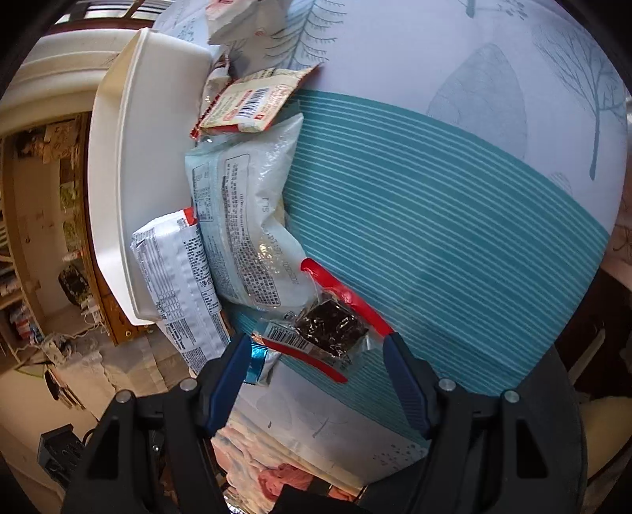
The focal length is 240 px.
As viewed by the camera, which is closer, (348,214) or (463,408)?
(463,408)

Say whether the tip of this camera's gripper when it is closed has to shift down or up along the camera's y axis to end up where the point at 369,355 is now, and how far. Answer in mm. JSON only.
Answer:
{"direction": "down", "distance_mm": 26}

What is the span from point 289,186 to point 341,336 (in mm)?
113

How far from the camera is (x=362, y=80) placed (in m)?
0.111

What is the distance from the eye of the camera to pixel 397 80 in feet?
0.332

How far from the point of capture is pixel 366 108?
11.7 cm

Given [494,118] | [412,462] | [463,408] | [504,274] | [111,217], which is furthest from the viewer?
[111,217]

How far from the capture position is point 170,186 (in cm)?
19.6

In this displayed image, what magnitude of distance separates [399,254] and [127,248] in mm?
229

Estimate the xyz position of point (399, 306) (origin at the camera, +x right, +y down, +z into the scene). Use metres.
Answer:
(0.053, 0.022, 0.147)

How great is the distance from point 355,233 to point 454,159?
0.075m

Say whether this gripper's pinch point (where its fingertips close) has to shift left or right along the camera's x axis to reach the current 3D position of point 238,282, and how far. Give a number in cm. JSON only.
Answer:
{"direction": "left", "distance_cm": 5.8}

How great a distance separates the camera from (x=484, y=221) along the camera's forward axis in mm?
105

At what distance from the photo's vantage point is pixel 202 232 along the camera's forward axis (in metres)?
0.180

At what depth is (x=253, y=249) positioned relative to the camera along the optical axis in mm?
146

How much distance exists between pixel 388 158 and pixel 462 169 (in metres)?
0.042

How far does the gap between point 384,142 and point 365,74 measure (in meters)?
0.048

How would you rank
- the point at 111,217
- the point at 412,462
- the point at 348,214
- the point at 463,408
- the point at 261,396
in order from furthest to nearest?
1. the point at 111,217
2. the point at 261,396
3. the point at 412,462
4. the point at 348,214
5. the point at 463,408

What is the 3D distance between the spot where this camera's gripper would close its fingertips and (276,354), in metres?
0.116

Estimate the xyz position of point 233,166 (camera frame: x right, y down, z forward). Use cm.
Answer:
(-5.2, -6.6, 13.4)

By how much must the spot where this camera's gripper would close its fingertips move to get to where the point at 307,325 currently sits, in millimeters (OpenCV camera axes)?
(-8, 2, 44)

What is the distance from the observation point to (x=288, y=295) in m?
0.165

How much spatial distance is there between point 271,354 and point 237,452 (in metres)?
1.003

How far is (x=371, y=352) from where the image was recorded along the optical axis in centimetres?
16.9

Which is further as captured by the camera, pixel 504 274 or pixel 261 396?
pixel 261 396

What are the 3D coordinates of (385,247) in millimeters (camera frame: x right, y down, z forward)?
(41, -15, 141)

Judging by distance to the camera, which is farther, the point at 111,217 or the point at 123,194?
the point at 111,217
